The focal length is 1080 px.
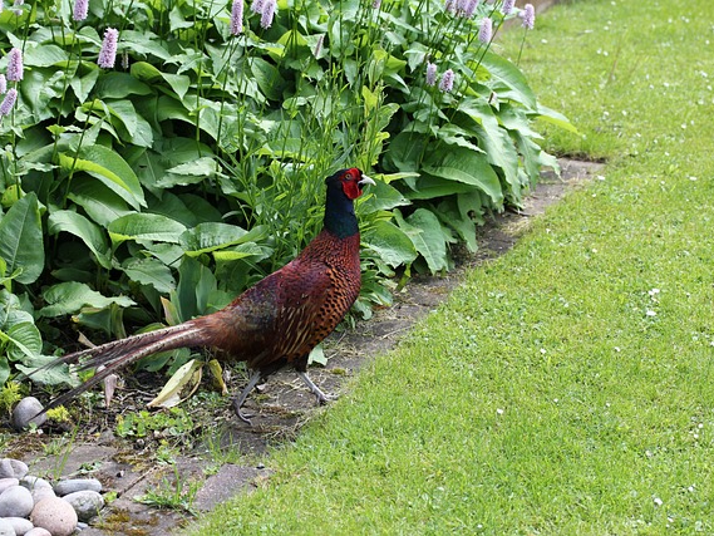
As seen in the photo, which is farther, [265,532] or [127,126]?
[127,126]

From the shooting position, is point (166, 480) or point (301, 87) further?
point (301, 87)

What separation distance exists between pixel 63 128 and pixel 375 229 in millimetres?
1618

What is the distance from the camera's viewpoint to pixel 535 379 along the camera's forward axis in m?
4.81

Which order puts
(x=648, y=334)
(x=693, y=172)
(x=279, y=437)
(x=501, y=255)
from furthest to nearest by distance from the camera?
(x=693, y=172), (x=501, y=255), (x=648, y=334), (x=279, y=437)

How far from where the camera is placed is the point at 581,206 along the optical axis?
6.88 m

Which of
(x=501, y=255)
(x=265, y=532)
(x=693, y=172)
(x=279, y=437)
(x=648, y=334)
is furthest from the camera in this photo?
(x=693, y=172)

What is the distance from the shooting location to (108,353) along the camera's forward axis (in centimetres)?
418

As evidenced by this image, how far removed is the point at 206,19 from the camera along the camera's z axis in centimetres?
548

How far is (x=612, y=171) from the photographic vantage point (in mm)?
7509

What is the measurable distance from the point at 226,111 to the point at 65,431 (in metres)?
1.85

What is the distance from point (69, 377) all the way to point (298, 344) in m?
0.98

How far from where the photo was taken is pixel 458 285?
19.2 feet

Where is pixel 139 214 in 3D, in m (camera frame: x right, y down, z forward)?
(-0.99, -0.25, 4.92)

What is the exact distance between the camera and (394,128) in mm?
6375

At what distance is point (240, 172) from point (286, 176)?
0.24m

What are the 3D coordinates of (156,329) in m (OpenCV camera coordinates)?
(-0.89, 0.27, 4.79)

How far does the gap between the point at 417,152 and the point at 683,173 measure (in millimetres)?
2171

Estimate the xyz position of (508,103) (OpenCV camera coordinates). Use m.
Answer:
(0.96, -1.04, 6.88)

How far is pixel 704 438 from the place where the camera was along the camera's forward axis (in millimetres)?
4335

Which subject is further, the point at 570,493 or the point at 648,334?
the point at 648,334

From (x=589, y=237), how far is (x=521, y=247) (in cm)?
44

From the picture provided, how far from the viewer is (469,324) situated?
5.38 meters
